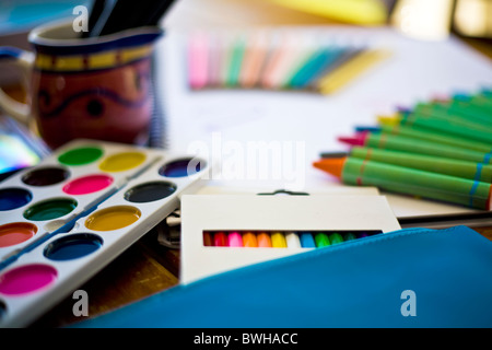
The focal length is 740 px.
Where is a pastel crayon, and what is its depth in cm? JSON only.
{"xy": [276, 62], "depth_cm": 54.5}
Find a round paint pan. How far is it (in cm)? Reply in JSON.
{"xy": [72, 246], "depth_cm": 35.3}
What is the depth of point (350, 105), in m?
0.50
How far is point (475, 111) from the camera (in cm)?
45.0
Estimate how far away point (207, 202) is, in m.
0.37
